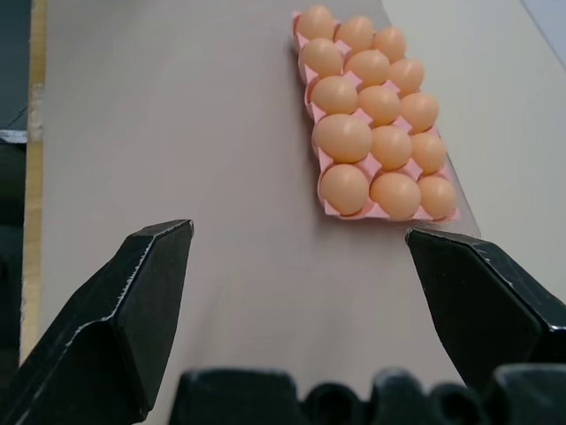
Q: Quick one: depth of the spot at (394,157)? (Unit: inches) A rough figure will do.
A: 12in
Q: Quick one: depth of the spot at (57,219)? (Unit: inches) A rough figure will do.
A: 9in
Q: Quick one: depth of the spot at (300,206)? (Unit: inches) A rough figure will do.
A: 11in
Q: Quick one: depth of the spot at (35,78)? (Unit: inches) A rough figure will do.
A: 10in
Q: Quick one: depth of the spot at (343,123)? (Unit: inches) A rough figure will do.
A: 11in
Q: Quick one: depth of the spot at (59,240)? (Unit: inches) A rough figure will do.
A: 8in
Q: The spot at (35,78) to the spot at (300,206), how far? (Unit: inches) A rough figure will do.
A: 9in
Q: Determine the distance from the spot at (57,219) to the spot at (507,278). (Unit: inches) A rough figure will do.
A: 9in
